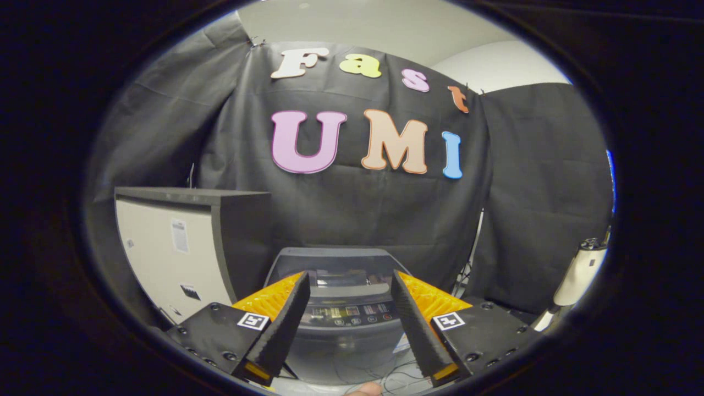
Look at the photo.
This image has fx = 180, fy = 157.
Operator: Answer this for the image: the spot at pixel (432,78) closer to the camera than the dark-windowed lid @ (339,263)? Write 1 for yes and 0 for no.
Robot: 0
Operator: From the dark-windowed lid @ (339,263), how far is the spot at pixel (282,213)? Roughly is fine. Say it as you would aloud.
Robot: twenty-seven centimetres
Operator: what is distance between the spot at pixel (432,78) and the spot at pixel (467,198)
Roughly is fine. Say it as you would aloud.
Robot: seventy-eight centimetres
